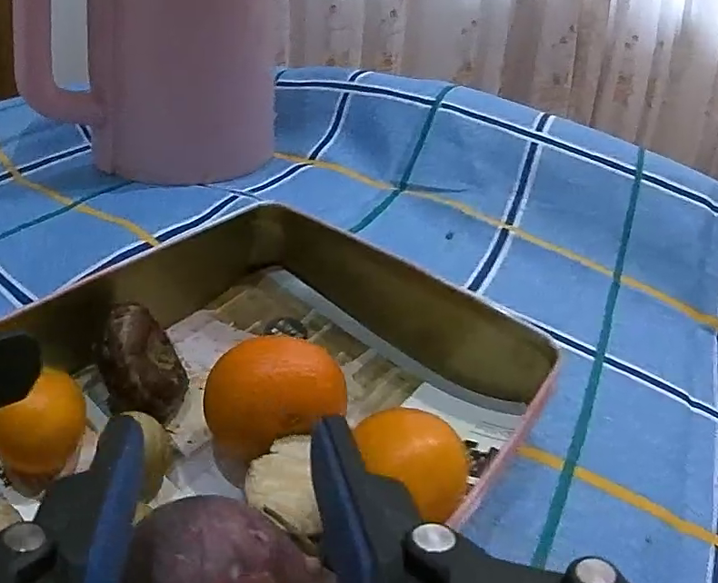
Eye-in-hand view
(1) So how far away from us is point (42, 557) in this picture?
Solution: 64 millimeters
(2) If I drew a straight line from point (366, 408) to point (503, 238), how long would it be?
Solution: 168 millimeters
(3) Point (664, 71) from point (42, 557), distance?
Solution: 1949 millimeters
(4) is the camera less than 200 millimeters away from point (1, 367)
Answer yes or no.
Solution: yes
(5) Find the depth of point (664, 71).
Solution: 1518 millimeters
